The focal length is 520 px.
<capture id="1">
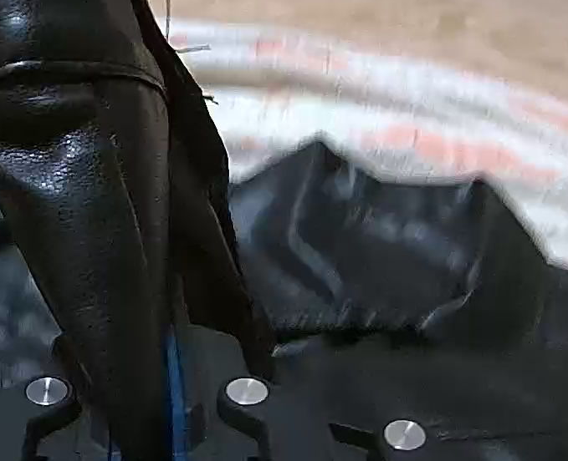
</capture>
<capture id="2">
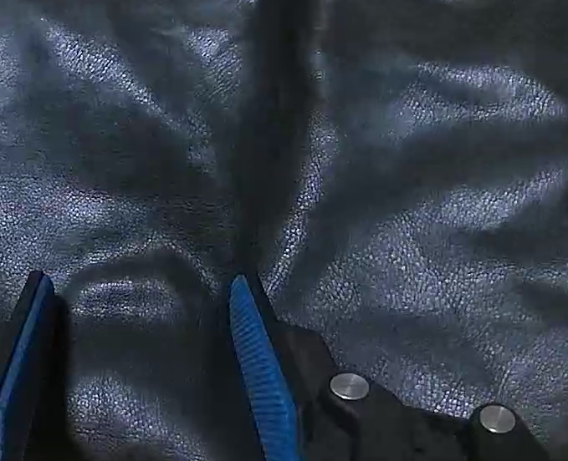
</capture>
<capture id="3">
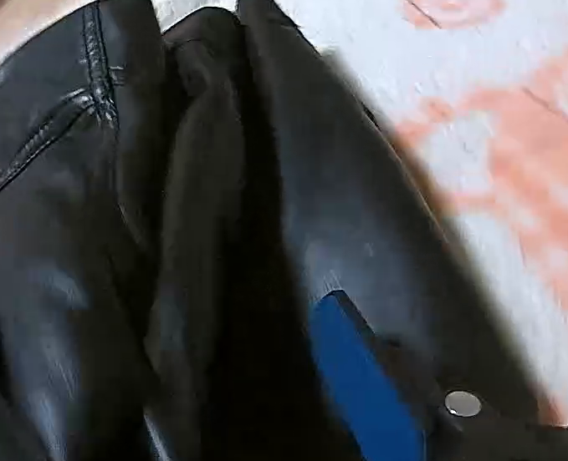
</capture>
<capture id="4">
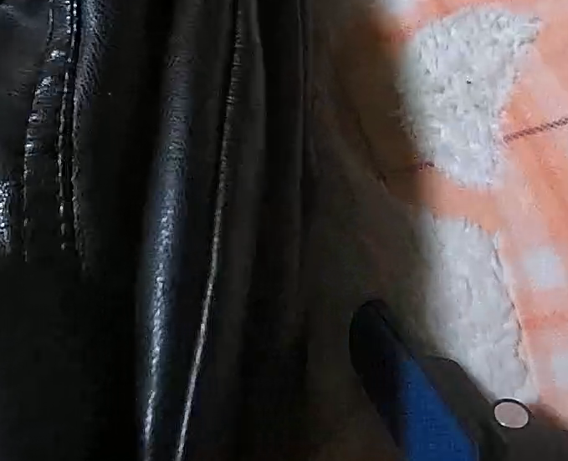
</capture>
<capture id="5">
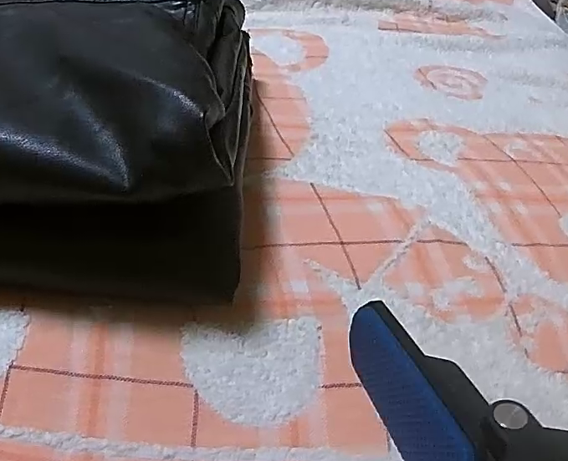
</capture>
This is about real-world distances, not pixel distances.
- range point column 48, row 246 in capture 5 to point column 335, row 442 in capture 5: 14.2 cm
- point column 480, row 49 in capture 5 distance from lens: 48.2 cm
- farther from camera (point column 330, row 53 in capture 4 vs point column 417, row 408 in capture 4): Point column 330, row 53 in capture 4
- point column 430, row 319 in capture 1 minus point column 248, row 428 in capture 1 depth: 14.5 cm
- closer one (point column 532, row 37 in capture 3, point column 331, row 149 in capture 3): Point column 331, row 149 in capture 3
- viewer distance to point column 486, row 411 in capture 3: 8.1 cm
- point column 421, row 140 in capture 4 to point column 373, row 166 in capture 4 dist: 1.4 cm
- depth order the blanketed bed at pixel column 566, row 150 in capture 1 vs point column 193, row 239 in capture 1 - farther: The blanketed bed at pixel column 566, row 150 in capture 1
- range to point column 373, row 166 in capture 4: 13.1 cm
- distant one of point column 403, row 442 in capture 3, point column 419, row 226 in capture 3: Point column 419, row 226 in capture 3
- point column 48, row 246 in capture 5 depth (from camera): 19.9 cm
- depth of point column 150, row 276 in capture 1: 8.5 cm
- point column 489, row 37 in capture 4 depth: 12.0 cm
